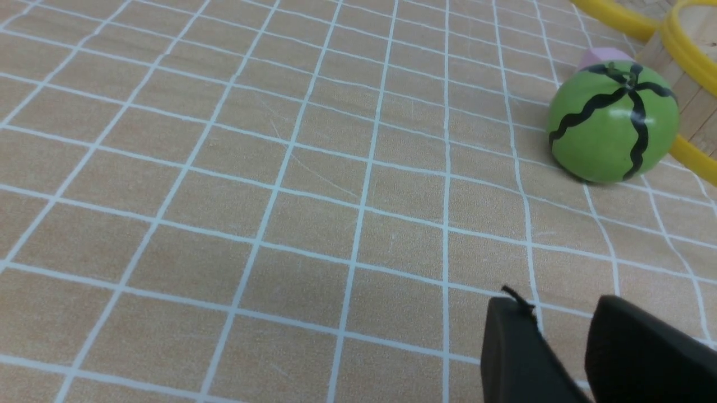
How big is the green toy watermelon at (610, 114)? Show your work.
Actual span ≈ 7.1 cm
Edges: (598, 64), (627, 178)
Apparent span = √((627 - 598)² + (178 - 64)²) = 118 px
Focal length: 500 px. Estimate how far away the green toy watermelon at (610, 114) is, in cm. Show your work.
Depth = focal length · actual span / apparent span = 500 · 7.1 / 118 = 30.1 cm
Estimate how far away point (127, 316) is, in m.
0.204
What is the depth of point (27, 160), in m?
0.246
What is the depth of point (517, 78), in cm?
41.7
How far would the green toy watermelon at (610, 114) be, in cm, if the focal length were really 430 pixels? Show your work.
Depth = focal length · actual span / apparent span = 430 · 7.1 / 118 = 25.9 cm
